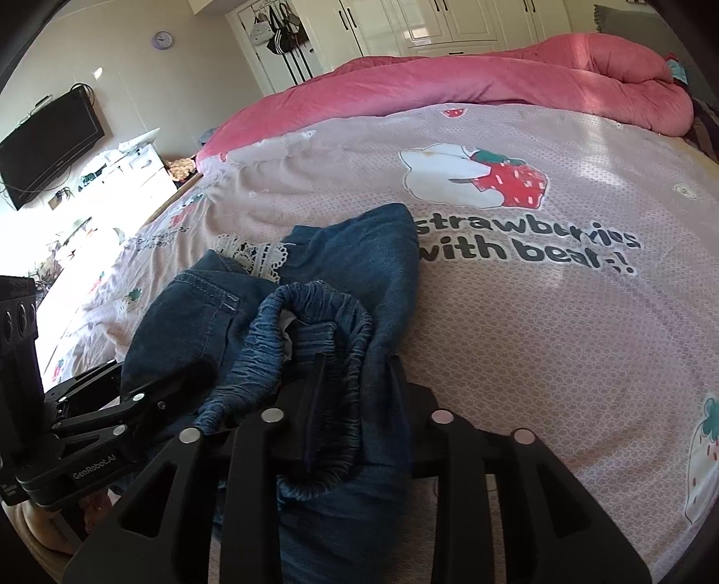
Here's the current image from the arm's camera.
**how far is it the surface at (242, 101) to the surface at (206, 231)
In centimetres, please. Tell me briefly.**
Close to 297.2 cm.

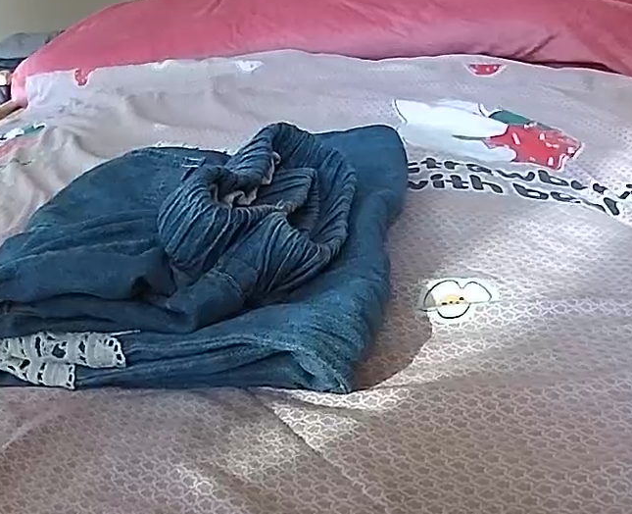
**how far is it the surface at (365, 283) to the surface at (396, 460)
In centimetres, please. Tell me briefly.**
Close to 7.6 cm.

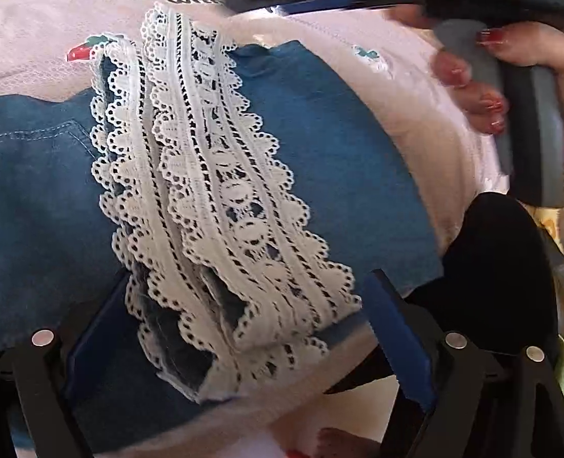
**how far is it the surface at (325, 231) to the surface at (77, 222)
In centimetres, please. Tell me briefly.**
Close to 11.4 cm.

